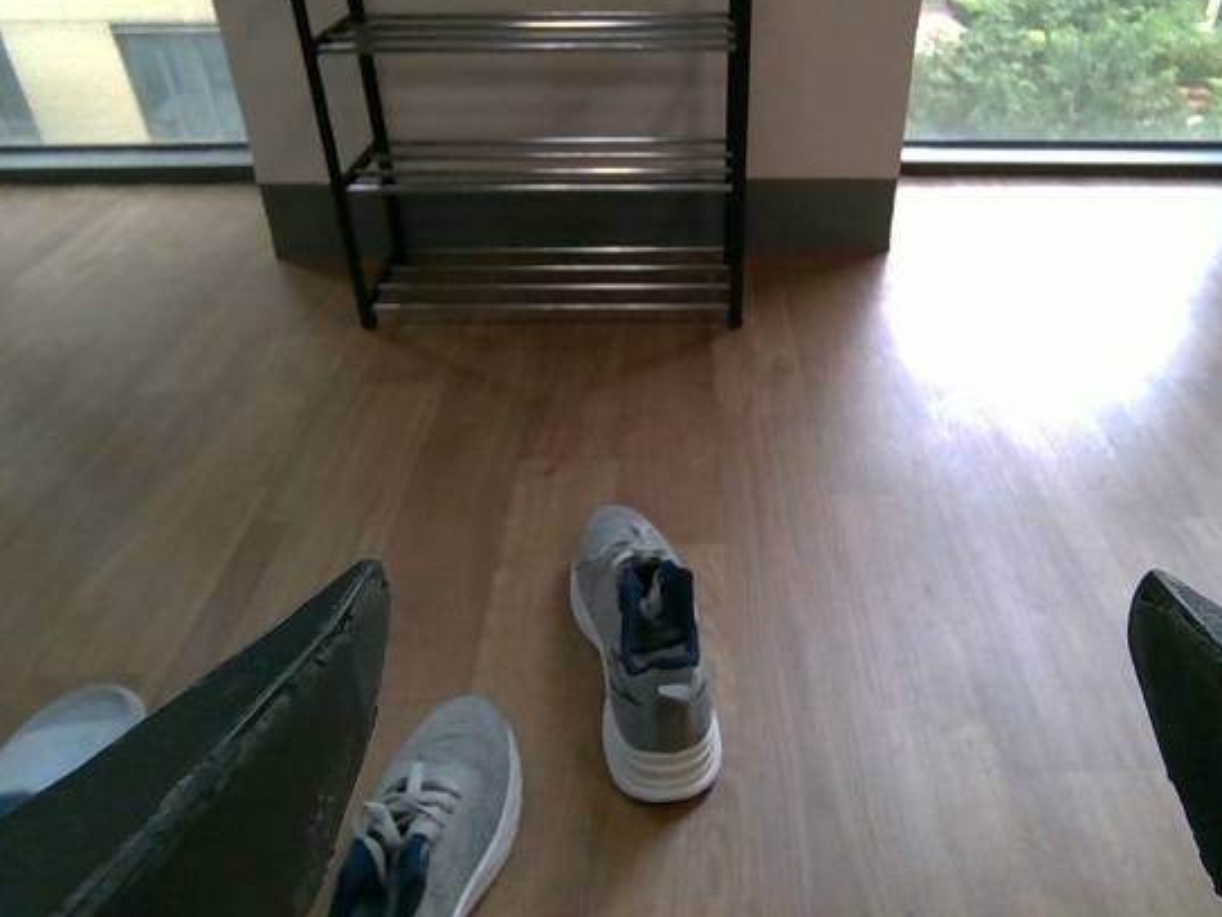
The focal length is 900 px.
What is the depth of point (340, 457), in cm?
91.9
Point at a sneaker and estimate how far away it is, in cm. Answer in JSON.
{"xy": [634, 612], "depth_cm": 57.7}
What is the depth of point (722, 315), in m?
1.163
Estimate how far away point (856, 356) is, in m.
1.081
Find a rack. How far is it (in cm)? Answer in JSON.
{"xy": [396, 167], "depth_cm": 121.2}
